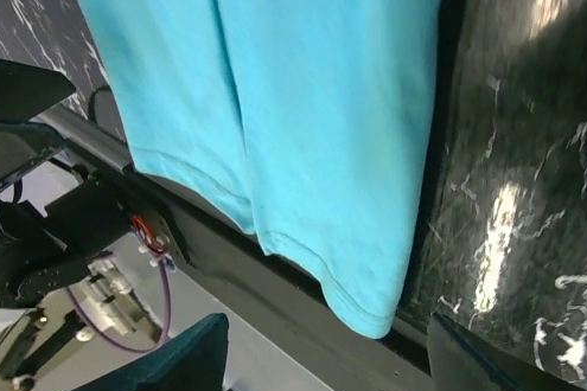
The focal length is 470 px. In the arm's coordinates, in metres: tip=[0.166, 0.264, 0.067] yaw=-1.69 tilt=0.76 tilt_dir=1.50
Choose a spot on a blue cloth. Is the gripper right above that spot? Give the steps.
Blue cloth: pixel (273, 90)
Where the gripper would land: (434, 222)
Error right in the image ~ -0.075 m
Error up in the image ~ 0.028 m
Image right, in the arm's axes = (cos(yaw), sin(yaw)) = (cos(-1.69), sin(-1.69)) = (-0.119, -0.993)
Image up, in the arm's axes = (-sin(yaw), cos(yaw)) = (0.993, -0.119)
Move = error right * image right + error up * image up = -0.075 * (-0.119, -0.993) + 0.028 * (0.993, -0.119) = (0.037, 0.071) m
New position = tip + move = (0.166, 0.264) + (0.037, 0.071) = (0.203, 0.335) m
Length of the move = sqrt(0.037**2 + 0.071**2) = 0.080 m
Lined up (within 0.02 m)? 0.080 >= 0.02, so no
